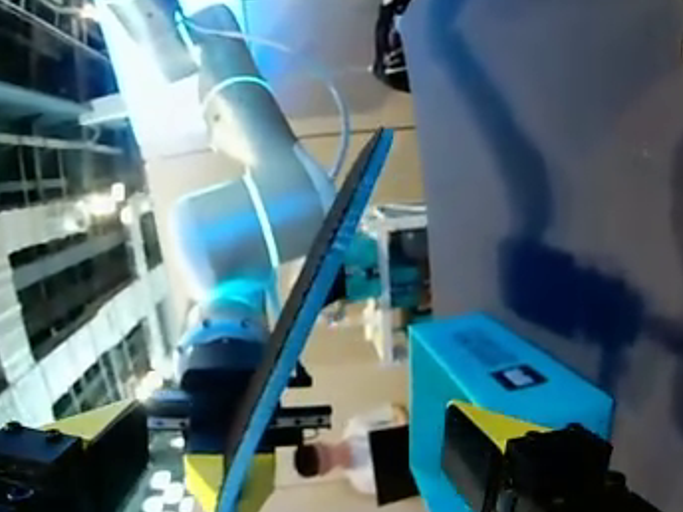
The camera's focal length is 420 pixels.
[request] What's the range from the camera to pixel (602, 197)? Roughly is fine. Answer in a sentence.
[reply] The camera is separated from pixel (602, 197) by 14 inches.
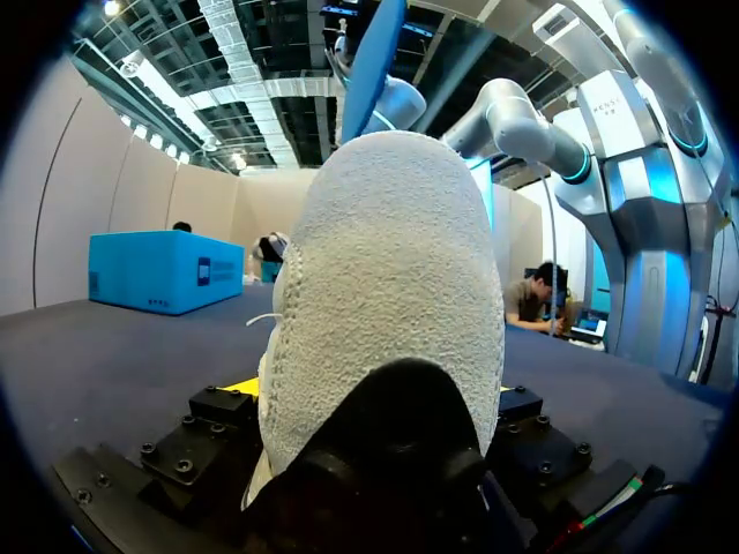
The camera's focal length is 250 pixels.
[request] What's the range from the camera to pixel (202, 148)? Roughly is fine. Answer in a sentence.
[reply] The camera is separated from pixel (202, 148) by 188 inches.
